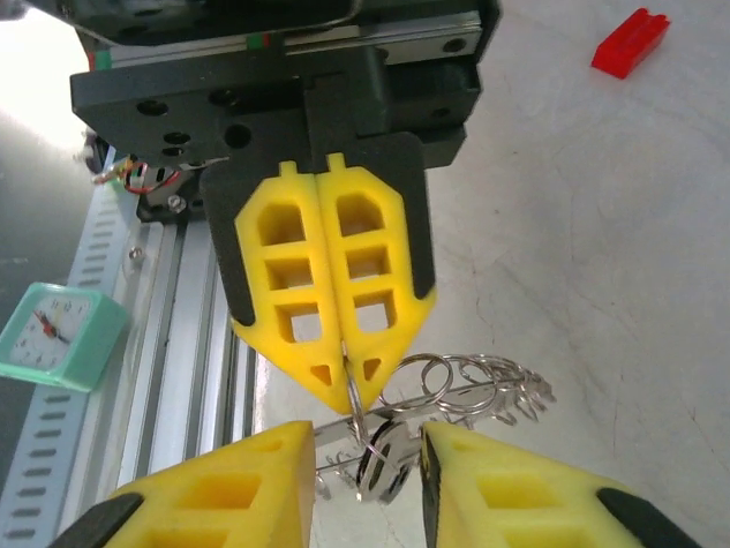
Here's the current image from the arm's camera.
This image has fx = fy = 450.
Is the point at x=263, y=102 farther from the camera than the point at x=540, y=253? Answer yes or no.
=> no
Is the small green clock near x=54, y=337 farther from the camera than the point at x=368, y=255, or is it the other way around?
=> the small green clock near x=54, y=337
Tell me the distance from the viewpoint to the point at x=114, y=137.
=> 11.0 centimetres
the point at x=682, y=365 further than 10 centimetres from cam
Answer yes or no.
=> yes
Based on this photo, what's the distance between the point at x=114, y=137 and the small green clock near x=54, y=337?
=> 23.5 centimetres
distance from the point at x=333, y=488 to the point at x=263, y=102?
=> 21.7 centimetres
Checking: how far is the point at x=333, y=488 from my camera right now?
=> 25.3 centimetres
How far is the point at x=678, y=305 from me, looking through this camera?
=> 28.5 centimetres
